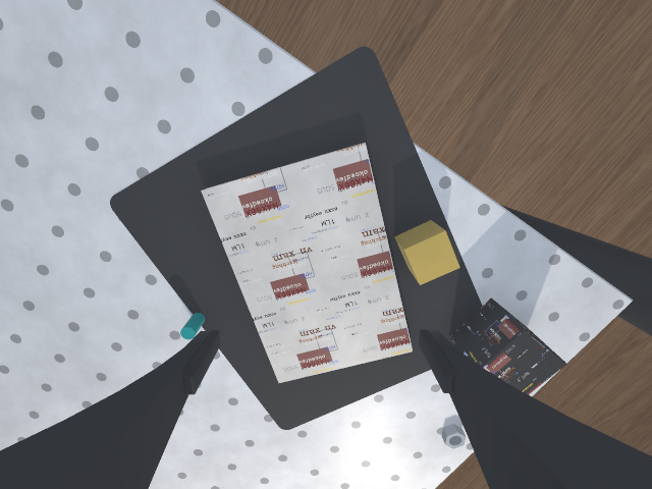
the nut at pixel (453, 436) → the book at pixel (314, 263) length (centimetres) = 30.8
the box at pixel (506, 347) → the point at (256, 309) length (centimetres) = 26.2
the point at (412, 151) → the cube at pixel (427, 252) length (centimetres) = 10.2
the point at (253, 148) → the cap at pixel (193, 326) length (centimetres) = 20.2
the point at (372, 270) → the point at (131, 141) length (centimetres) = 27.5
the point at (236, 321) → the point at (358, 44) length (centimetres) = 93.7
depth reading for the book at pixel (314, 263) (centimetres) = 33.3
